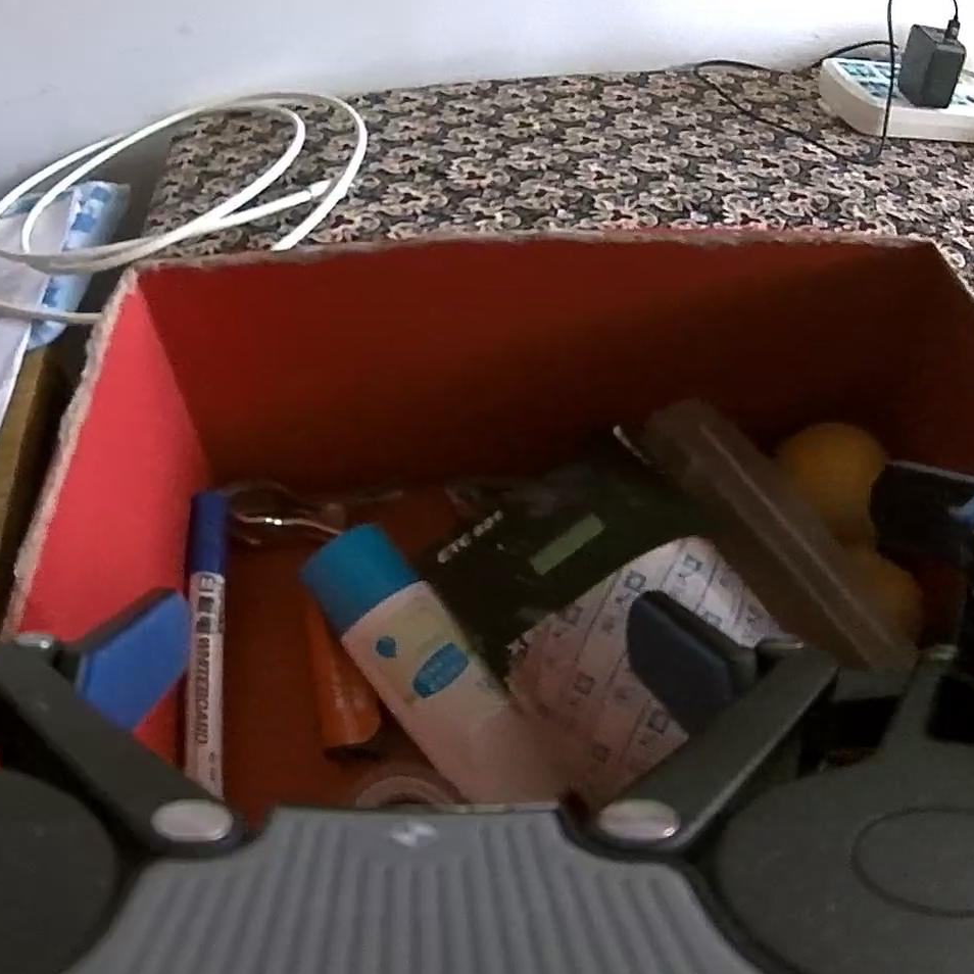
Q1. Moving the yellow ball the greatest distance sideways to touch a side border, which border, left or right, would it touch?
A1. left

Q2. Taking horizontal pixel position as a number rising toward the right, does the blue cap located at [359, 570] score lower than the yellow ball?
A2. yes

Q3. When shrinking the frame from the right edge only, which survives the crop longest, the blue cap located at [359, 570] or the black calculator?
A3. the blue cap

